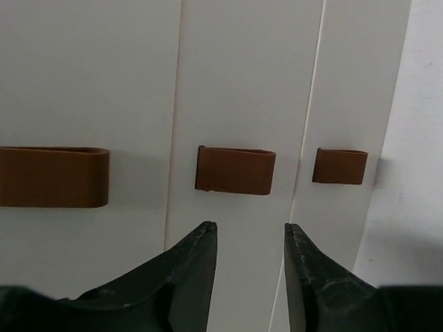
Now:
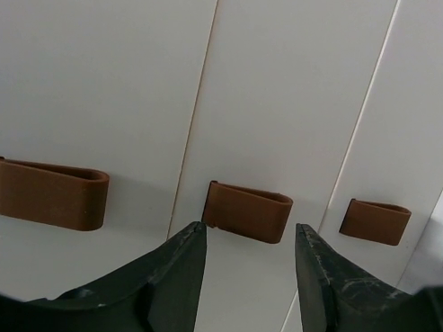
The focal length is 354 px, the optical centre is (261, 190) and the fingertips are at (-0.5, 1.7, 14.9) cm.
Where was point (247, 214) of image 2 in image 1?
[237, 172]
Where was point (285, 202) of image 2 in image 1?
[269, 153]
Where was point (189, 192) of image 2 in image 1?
[181, 159]
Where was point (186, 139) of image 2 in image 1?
[172, 108]
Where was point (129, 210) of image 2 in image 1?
[129, 184]
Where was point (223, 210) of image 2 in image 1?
[214, 172]
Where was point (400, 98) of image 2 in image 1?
[342, 52]
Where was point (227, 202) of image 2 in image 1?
[217, 165]
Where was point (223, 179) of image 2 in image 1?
[209, 144]
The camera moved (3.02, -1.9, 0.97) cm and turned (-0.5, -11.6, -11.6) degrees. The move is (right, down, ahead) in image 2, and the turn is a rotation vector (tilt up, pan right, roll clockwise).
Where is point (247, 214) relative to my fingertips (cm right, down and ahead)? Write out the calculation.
In image 1: (237, 172)
Lens distortion: small
With the camera's turn undone = (237, 172) rotated by (0.5, 11.6, 11.6) degrees = (313, 172)
Parallax in x = 313 − 247 = 66 px
Pixels from centre = 313 − 261 = 52 px
Depth = (focal length × move right − pixels from centre × move ahead) / parallax = (354 × 3.02 − 52 × 0.97) / 66 = (1069.08 − 50.44) / 66 = 1018.64 / 66 = 15.4 cm
Right of the camera = (x − centre x) × depth / focal length = (247 − 261) × 15.4 / 354 = -0.6 cm
Down from the camera = (y − centre y) × depth / focal length = (214 − 190) × 15.4 / 354 = 1.0 cm
Offset = (right, down, depth) − fingertips = (-0.6, 1.0, 15.4) − (-0.5, 1.7, 14.9) = (-0.1, -0.7, 0.5) cm
Between the fingers? maybe
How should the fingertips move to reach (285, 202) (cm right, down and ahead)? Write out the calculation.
In image 1: (269, 153)
Lens distortion: small
With the camera's turn undone = (269, 153) rotated by (0.5, 11.6, 11.6) degrees = (350, 159)
Parallax in x = 350 − 285 = 65 px
Pixels from centre = 350 − 261 = 89 px
Depth = (focal length × move right − pixels from centre × move ahead) / parallax = (354 × 3.02 − 89 × 0.97) / 65 = (1069.08 − 86.33) / 65 = 982.75 / 65 = 15.1 cm
Right of the camera = (x − centre x) × depth / focal length = (285 − 261) × 15.1 / 354 = 1.0 cm
Down from the camera = (y − centre y) × depth / focal length = (202 − 190) × 15.1 / 354 = 0.5 cm
Offset = (right, down, depth) − fingertips = (1.0, 0.5, 15.1) − (-0.5, 1.7, 14.9) = (1.5, -1.2, 0.2) cm
Between the fingers? maybe
